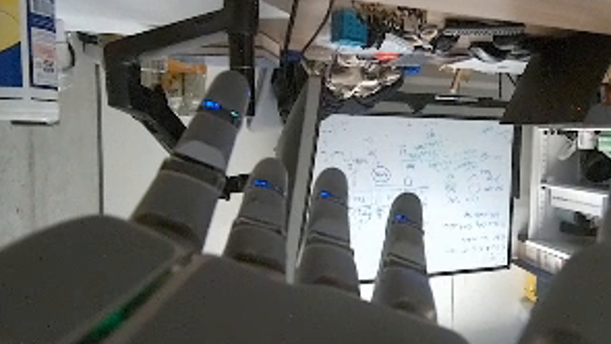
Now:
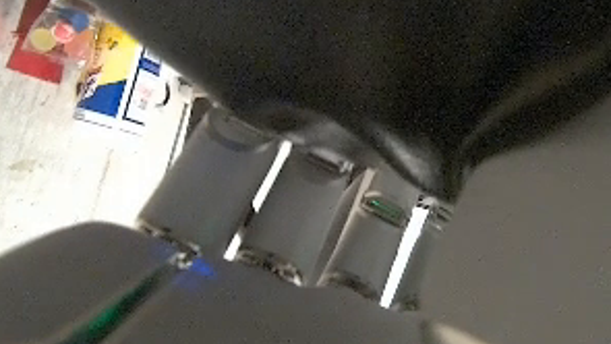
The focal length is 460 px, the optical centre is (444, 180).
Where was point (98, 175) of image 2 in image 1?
[25, 159]
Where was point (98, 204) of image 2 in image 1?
[35, 190]
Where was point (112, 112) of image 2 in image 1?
[17, 81]
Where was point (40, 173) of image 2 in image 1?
out of view
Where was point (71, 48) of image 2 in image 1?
out of view
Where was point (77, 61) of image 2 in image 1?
out of view
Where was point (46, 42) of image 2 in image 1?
out of view
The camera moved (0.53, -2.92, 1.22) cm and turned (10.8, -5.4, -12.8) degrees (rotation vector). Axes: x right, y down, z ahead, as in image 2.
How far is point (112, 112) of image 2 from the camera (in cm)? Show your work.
Match in image 1: (17, 81)
Lens distortion: small, but non-square pixels can throw off triangulation
Depth ≈ 80.2 cm
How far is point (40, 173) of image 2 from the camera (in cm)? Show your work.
Match in image 1: out of view, so can't triangulate
Depth ≈ 105.0 cm
